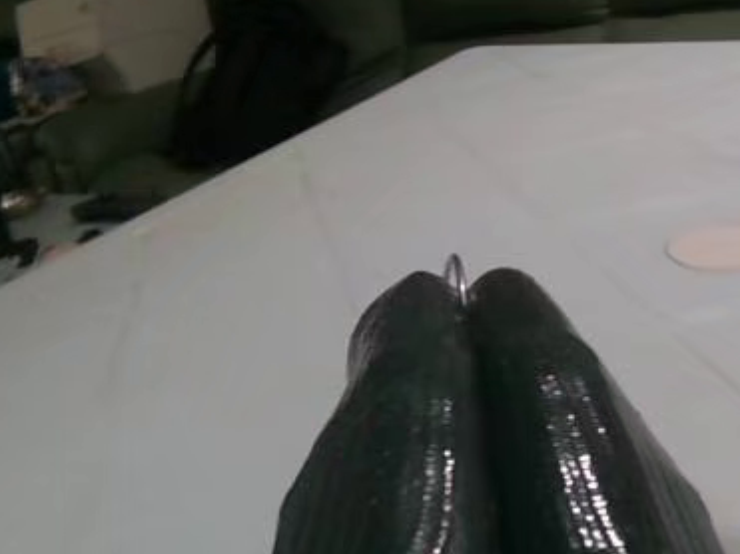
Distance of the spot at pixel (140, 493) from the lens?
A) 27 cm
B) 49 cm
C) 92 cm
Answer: A
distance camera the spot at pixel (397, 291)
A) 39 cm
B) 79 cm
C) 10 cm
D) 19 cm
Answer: C
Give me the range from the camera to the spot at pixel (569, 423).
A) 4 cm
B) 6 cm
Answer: B
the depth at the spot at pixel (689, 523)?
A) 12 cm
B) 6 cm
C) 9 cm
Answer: B
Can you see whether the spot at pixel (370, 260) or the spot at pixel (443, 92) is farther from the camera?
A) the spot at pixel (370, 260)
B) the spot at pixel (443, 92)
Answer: B
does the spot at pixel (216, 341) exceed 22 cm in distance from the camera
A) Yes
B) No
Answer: A
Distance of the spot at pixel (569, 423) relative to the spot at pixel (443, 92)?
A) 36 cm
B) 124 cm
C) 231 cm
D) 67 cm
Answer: D
